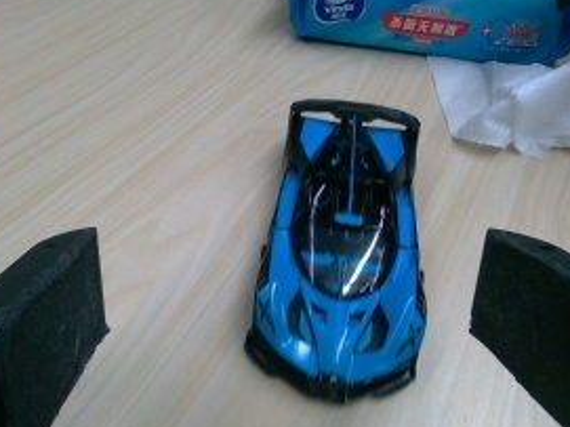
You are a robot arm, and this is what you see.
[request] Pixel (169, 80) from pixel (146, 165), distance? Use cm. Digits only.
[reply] 8.7
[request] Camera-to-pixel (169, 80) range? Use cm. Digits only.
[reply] 31.1
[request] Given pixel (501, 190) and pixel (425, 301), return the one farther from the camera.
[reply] pixel (501, 190)
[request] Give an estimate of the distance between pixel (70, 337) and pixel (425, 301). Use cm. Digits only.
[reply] 16.6
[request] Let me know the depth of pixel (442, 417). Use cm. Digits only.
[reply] 17.5
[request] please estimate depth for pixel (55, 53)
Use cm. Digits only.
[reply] 32.6
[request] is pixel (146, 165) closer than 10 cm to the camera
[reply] No.
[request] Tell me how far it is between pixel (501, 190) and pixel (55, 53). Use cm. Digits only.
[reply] 31.5
